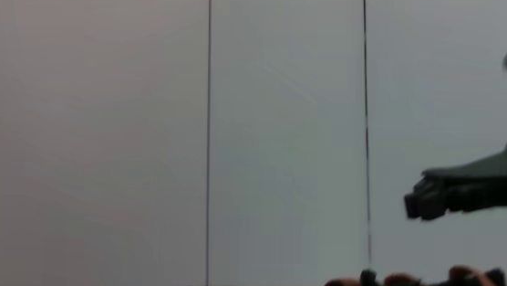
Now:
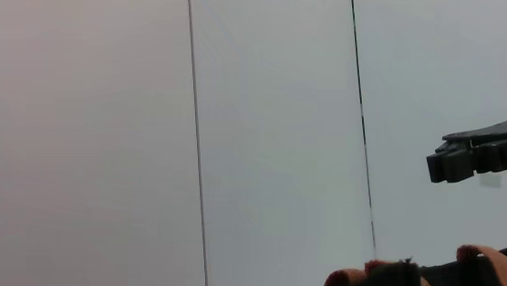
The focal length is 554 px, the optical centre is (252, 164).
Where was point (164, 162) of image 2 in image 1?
[176, 161]
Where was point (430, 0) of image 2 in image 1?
[439, 24]
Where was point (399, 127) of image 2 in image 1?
[401, 142]
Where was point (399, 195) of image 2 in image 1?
[396, 207]
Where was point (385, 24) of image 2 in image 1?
[394, 43]
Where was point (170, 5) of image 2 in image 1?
[192, 15]
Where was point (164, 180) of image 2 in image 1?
[175, 178]
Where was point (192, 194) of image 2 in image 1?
[200, 193]
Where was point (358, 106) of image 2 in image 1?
[363, 119]
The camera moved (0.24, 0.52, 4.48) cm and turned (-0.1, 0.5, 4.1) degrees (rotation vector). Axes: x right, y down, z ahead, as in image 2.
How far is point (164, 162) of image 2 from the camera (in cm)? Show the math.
Match in image 1: (176, 161)
Lens distortion: small
Without the rotation = (176, 161) rotated by (0.1, -0.5, -4.1) degrees = (171, 166)
Disparity in x = 171 - 164 = 7 px, too small to triangulate
Depth ≈ 64.9 cm
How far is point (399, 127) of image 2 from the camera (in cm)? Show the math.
Match in image 1: (401, 142)
Lens distortion: small
Without the rotation = (401, 142) rotated by (0.1, -0.5, -4.1) degrees = (394, 131)
Disparity in x = 394 - 399 = -5 px, too small to triangulate
Depth ≈ 95.8 cm
